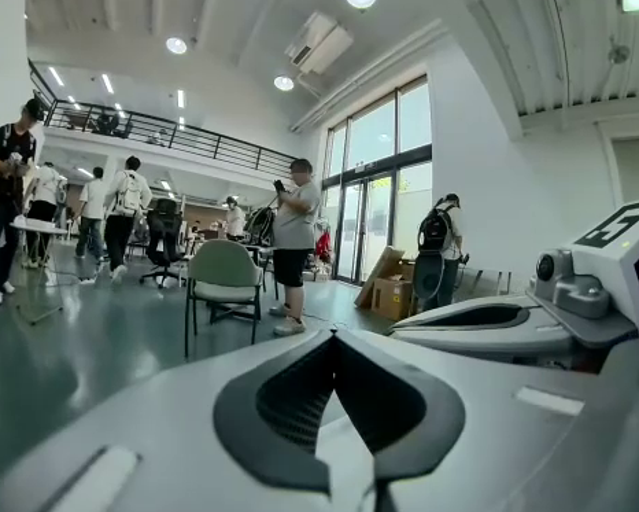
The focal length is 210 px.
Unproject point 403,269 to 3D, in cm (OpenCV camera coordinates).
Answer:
(123.5, 22.0, 291.2)

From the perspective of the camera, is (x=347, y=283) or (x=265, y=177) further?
(x=265, y=177)

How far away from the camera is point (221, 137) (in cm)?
506.3

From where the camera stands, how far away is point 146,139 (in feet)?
13.461

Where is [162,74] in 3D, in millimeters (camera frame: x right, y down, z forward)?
(-4513, -4834, 3658)

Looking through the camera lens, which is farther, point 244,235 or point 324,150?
point 324,150

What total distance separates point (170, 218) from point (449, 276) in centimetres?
351.3

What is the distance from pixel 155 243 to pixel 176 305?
1.076m

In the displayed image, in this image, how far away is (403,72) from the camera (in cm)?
302.4

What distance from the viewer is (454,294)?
2.162 m

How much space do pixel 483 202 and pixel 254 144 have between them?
5.961m

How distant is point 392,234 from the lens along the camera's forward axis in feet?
12.377

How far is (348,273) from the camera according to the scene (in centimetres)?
479.3

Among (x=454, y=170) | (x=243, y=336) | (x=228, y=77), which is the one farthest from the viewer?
(x=228, y=77)

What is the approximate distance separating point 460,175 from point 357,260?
2.704 meters

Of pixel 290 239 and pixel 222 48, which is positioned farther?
pixel 222 48

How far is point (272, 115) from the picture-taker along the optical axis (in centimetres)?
567.4

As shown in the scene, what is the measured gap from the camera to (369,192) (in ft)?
14.336

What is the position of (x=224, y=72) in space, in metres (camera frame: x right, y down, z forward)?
(-2.955, -5.351, 4.450)

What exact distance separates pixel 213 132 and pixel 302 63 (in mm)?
3047

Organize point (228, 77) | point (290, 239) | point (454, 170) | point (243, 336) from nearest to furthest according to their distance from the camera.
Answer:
point (243, 336)
point (290, 239)
point (454, 170)
point (228, 77)

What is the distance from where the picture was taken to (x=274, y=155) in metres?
5.984

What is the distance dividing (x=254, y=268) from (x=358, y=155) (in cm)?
442.2
